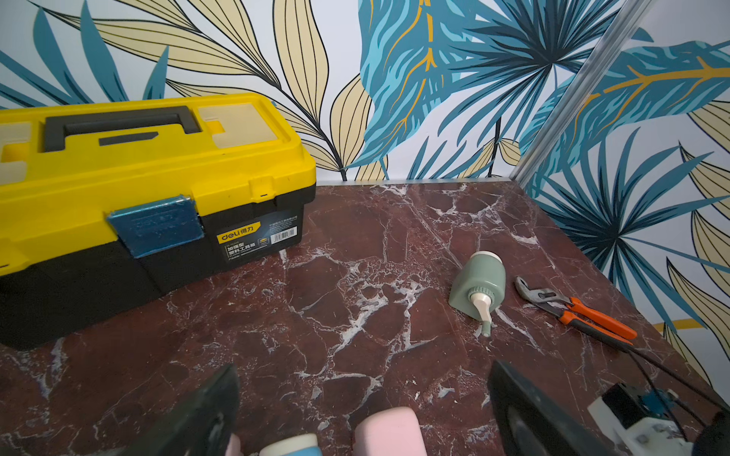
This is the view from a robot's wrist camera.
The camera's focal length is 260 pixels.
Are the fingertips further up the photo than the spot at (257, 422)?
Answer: Yes.
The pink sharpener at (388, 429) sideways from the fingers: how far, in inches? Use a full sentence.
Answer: The left-right offset of the pink sharpener at (388, 429) with respect to the end effector is 0.9 inches right.
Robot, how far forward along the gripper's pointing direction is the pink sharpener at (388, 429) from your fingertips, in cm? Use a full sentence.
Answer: Measured along the approach axis, the fingertips are short of the pink sharpener at (388, 429) by 6.6 centimeters.
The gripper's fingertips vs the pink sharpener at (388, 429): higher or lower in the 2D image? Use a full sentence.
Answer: The gripper's fingertips are higher in the 2D image.
